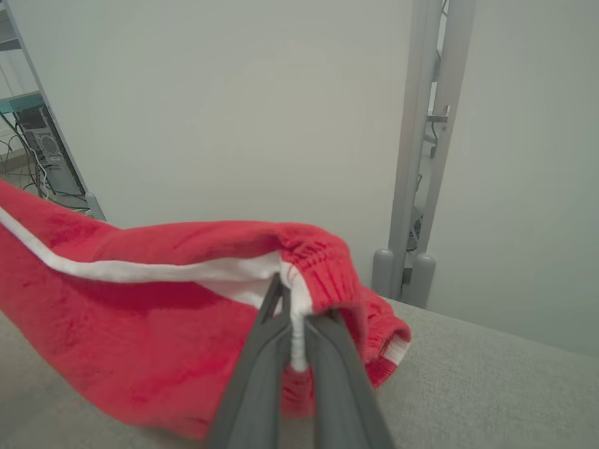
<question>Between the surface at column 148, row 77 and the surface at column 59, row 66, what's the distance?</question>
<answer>31.3cm.</answer>
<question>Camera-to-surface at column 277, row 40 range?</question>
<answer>49.5cm.</answer>
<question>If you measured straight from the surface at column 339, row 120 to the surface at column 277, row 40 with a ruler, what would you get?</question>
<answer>16.2cm.</answer>
